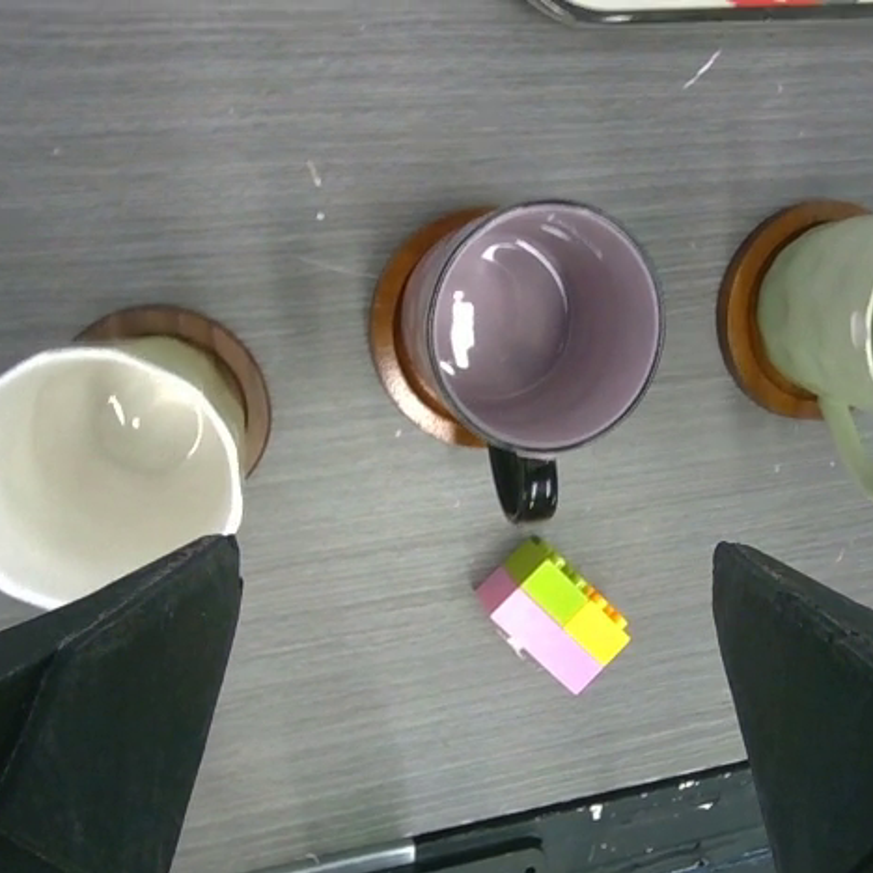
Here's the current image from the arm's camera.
The along-axis distance from the fingertips to the coaster at (775, 392) works out to 20cm.
The side of the gripper that the coaster at (775, 392) is on is the right.
